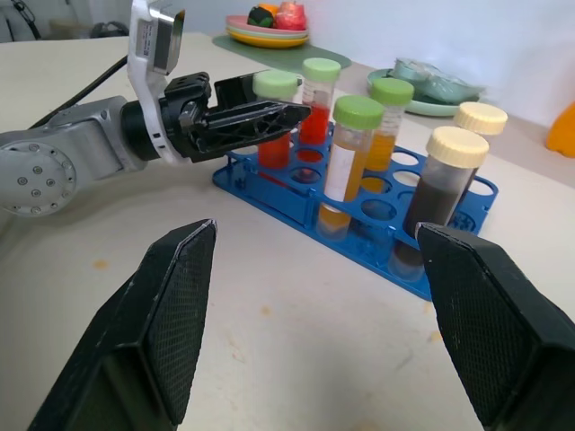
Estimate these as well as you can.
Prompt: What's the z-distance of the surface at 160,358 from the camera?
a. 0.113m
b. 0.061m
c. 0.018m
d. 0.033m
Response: b

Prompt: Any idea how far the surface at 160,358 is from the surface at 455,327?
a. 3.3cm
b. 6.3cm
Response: b

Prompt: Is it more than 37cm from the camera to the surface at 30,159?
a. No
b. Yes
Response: a

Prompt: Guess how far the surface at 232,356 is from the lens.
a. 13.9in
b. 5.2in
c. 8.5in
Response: c

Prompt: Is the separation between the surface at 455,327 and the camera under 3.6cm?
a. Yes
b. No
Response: b

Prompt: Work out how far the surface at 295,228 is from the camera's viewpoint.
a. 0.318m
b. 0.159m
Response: a

